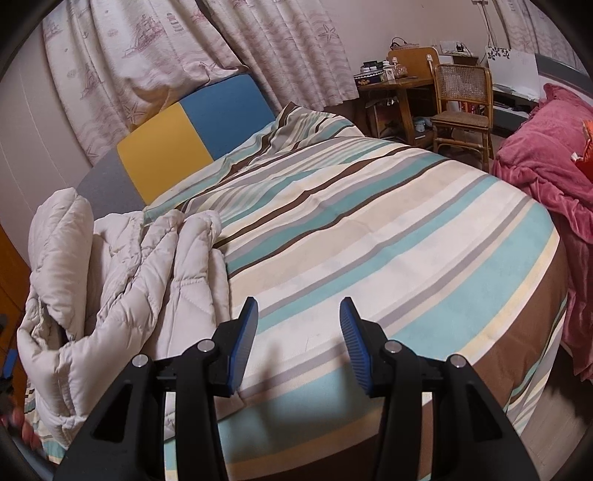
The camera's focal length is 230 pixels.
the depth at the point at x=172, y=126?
82.8 centimetres

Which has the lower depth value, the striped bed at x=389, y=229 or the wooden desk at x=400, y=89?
the striped bed

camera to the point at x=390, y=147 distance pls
39.2 centimetres

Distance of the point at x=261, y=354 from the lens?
18.6 centimetres

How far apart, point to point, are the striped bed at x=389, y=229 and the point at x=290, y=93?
113.7 centimetres

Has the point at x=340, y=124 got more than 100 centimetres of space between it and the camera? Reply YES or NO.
NO

